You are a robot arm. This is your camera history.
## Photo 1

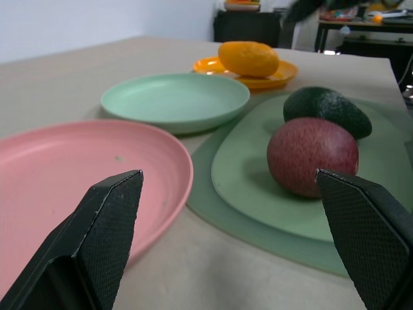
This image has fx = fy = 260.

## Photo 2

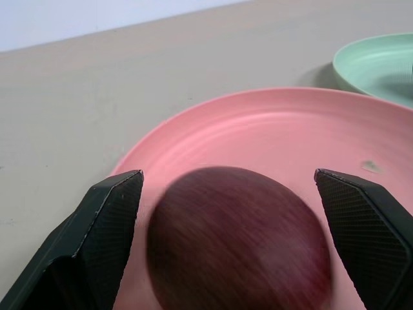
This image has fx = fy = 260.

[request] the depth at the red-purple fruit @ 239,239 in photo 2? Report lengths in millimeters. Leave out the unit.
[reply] 73
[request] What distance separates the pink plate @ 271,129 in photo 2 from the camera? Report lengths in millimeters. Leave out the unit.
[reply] 182
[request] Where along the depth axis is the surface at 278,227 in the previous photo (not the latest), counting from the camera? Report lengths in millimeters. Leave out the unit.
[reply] 171
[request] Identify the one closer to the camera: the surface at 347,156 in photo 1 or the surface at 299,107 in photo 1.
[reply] surface at 347,156 in photo 1
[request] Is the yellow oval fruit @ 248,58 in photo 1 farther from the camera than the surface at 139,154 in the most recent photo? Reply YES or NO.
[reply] YES
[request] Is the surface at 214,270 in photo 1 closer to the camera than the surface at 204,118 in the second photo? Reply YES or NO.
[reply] YES
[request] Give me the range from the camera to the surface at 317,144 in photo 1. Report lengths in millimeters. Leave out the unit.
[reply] 171
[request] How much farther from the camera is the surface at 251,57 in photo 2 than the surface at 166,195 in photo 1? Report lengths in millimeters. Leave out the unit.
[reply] 114
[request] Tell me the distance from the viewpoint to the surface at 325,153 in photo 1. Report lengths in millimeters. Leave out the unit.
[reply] 169
